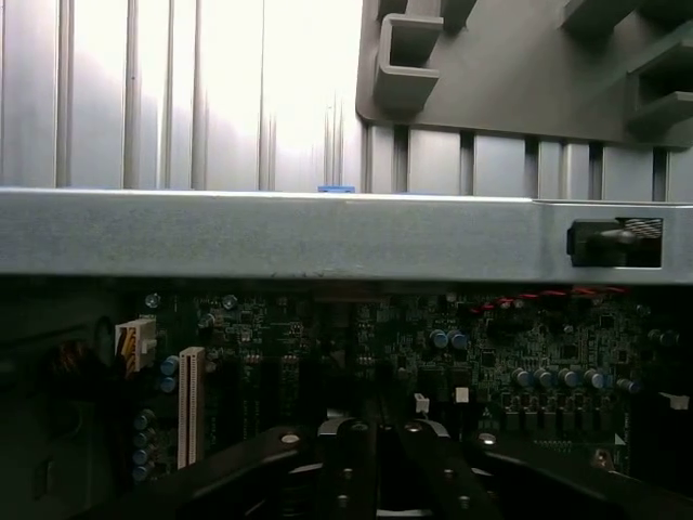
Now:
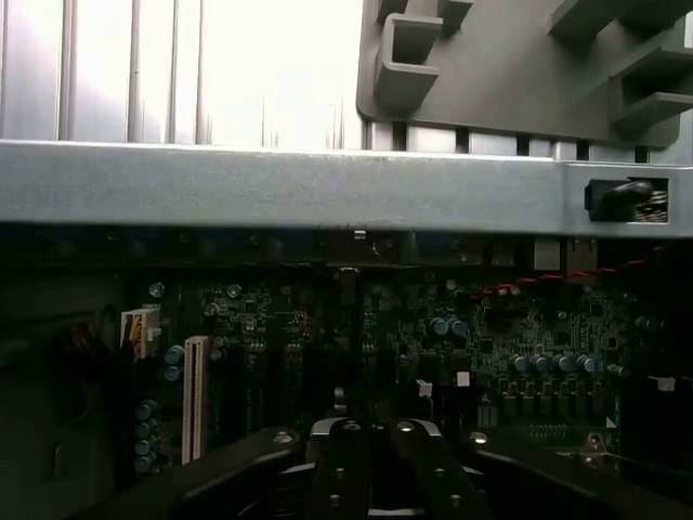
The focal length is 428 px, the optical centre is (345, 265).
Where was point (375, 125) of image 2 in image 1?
[375, 128]
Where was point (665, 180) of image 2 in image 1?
[659, 220]
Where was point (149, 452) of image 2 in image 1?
[147, 461]
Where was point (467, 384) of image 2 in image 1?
[466, 400]
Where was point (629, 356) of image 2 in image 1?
[641, 371]
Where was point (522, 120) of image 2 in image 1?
[530, 122]
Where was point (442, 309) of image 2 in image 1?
[442, 321]
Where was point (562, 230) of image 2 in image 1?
[541, 277]
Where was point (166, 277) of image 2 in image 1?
[162, 288]
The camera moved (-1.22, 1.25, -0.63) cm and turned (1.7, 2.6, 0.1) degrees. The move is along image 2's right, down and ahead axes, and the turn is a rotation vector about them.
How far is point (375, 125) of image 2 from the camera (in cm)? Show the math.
Match in image 1: (375, 128)
Lens distortion: small
Corrected for the turn = (375, 128) rotated by (-1.7, -2.6, -0.1) degrees = (355, 142)
Parallax in x = 355 − 375 = -20 px
Pixels from centre = 355 − 345 = 10 px
Depth = (focal length × move right − pixels from centre × move ahead) / parallax = (428 × (-1.22) − 10 × (-0.63)) / (-20) = (-522.16 − (-6.3)) / (-20) = -515.86 / (-20) = 25.8 cm
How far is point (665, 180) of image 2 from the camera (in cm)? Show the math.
Match in image 1: (659, 220)
Lens distortion: small
Corrected for the turn = (659, 220) rotated by (-1.7, -2.6, -0.1) degrees = (629, 233)
Parallax in y = 233 − 180 = 53 px
Pixels from centre = 233 − 265 = -32 px
Depth = (focal length × move down − pixels from centre × move ahead) / parallax = (428 × 1.25 − (-32) × (-0.63)) / 53 = (535 − 20.16) / 53 = 514.84 / 53 = 9.7 cm
